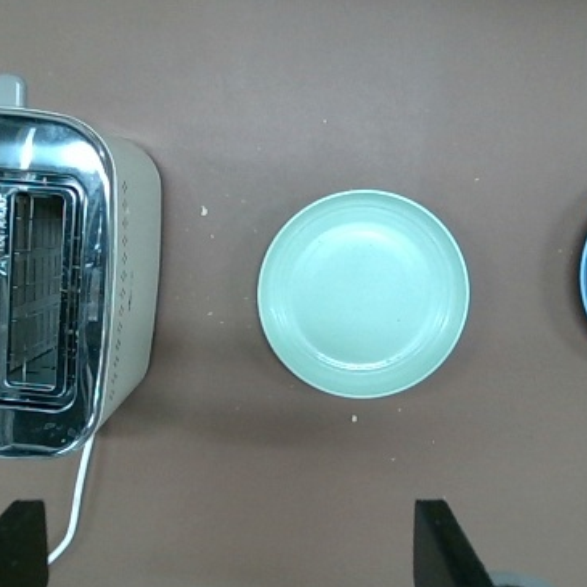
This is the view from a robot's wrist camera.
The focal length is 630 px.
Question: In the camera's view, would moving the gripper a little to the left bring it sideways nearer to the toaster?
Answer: yes

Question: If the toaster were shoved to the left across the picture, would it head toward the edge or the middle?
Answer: the edge

